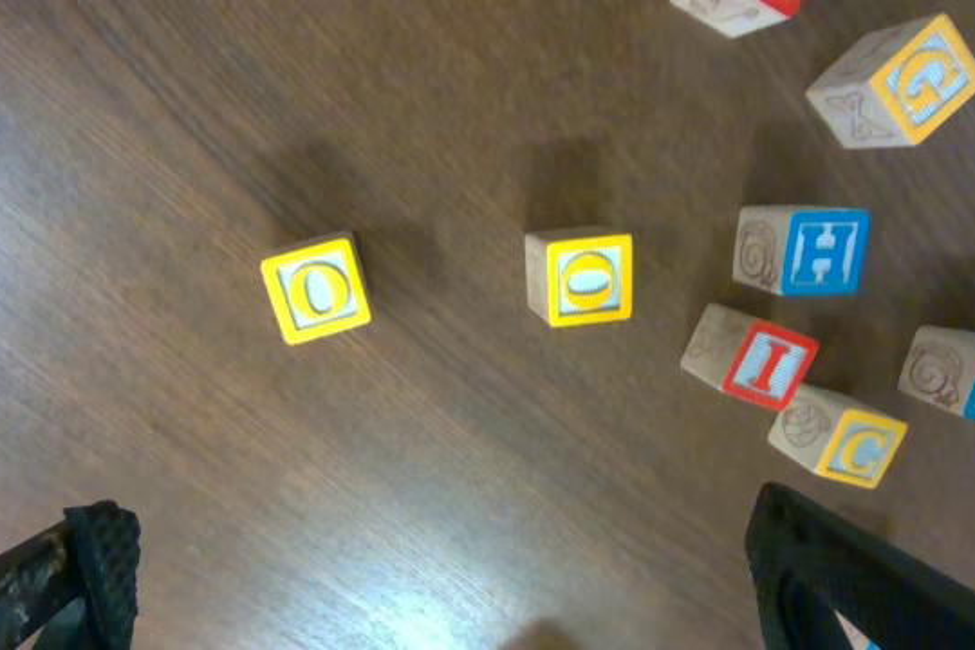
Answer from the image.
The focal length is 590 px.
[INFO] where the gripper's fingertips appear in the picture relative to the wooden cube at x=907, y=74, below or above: below
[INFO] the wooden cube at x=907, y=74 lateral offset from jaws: right by 6.4 in
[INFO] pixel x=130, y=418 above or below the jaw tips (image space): above
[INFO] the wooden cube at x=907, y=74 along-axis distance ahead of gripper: 5.6 in
